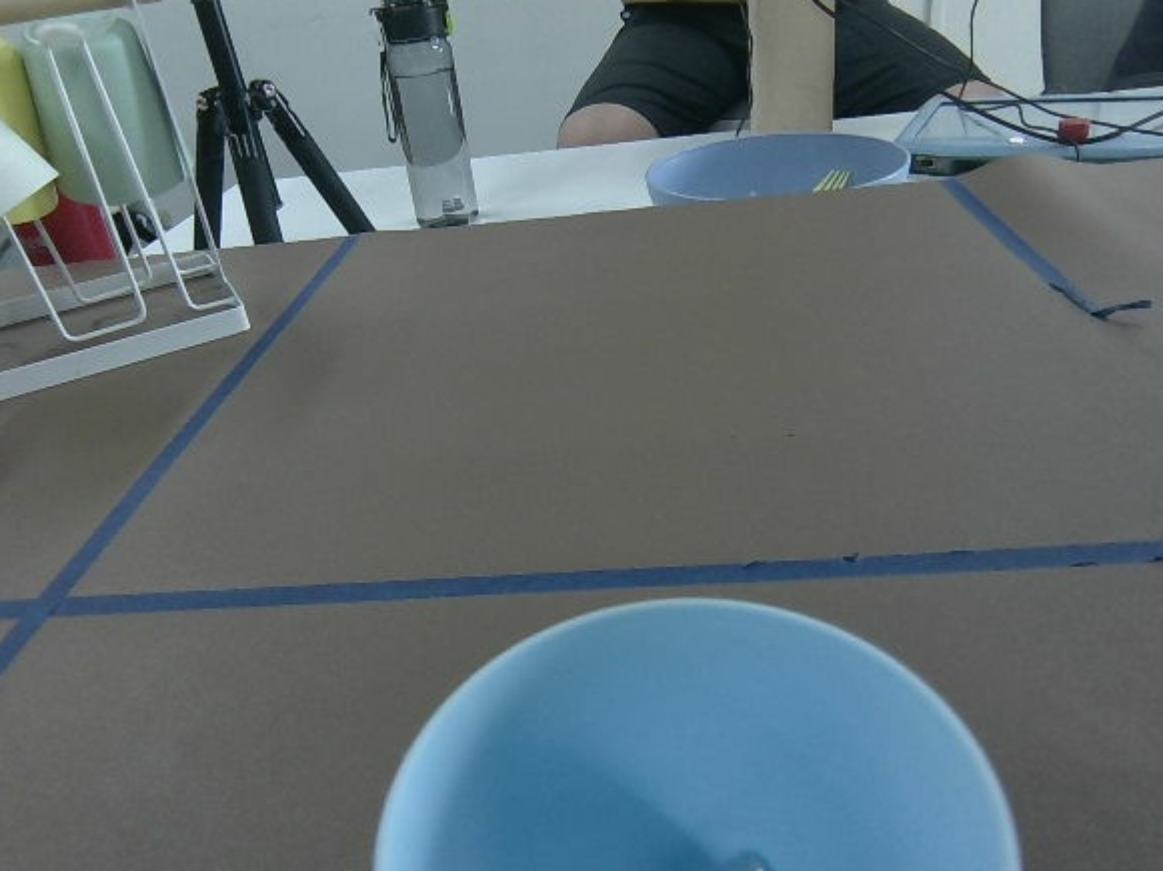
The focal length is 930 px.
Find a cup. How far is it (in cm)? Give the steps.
Pixel: (75, 55)
Endpoints: (43, 123), (161, 92)
Apparent span = √((161 - 43)² + (123 - 92)²) = 122 px
Physical span ≈ 6.2 cm
Distance = focal length · physical span / apparent span = 930 · 6.2 / 122 = 47.3 cm
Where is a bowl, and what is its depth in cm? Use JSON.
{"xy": [767, 165], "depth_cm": 79.0}
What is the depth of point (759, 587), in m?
0.28
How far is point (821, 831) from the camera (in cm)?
15.0
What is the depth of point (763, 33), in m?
1.10
